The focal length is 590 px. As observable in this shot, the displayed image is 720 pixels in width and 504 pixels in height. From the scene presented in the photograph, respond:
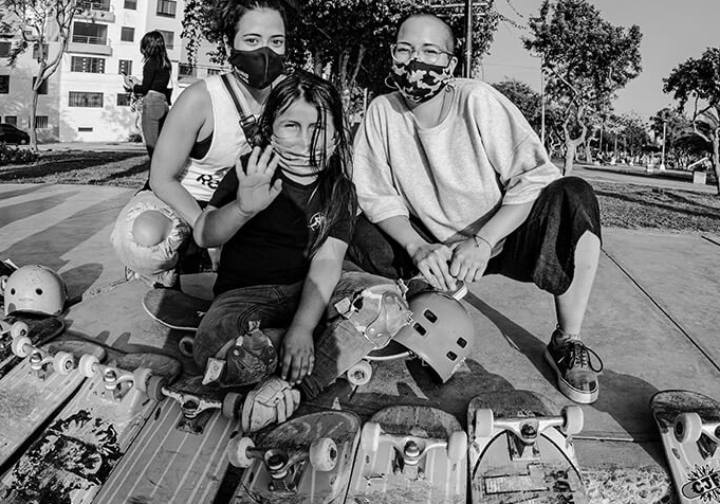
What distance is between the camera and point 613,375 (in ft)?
8.95

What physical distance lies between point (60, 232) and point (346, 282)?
13.5 ft

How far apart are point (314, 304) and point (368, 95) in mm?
20488

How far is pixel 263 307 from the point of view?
8.18ft

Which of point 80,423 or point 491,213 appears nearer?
point 80,423

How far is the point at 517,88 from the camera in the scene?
68.2 meters

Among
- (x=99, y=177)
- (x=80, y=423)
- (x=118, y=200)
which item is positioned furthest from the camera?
(x=99, y=177)

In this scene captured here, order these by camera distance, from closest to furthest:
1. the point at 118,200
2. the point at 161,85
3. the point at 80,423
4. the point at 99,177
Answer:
1. the point at 80,423
2. the point at 161,85
3. the point at 118,200
4. the point at 99,177

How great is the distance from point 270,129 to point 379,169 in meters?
0.71

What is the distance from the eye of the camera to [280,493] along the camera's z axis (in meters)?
1.95

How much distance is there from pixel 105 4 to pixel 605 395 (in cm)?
5045

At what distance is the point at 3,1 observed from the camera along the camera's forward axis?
74.3 ft

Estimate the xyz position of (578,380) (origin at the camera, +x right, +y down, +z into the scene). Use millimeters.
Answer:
(883, 516, 2498)

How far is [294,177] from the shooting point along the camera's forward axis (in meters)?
2.55

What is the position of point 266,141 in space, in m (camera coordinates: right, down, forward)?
(-0.40, -0.47, 2.45)

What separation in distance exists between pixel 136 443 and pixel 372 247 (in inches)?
54.5

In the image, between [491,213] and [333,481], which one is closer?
[333,481]

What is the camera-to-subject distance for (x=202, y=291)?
3226 millimetres

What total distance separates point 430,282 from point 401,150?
0.71 metres

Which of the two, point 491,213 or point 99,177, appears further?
point 99,177

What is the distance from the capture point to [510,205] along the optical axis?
270cm

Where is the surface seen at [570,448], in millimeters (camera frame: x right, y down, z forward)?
(708, 660, 2099)

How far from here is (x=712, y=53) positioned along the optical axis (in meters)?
24.5
